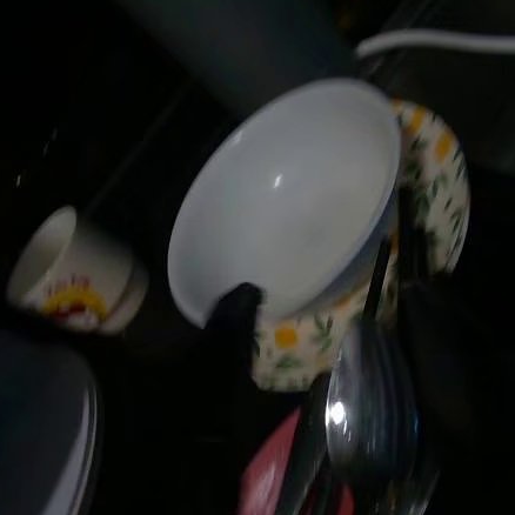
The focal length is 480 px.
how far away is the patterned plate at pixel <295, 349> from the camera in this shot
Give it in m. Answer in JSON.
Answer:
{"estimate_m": 0.263}
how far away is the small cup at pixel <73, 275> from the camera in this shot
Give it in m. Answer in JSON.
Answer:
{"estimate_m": 0.349}
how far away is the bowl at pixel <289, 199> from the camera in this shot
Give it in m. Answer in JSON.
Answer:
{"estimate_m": 0.313}
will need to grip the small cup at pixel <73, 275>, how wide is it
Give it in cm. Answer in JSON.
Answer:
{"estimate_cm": 10.3}
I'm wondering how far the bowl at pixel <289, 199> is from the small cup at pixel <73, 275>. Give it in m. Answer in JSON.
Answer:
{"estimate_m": 0.171}
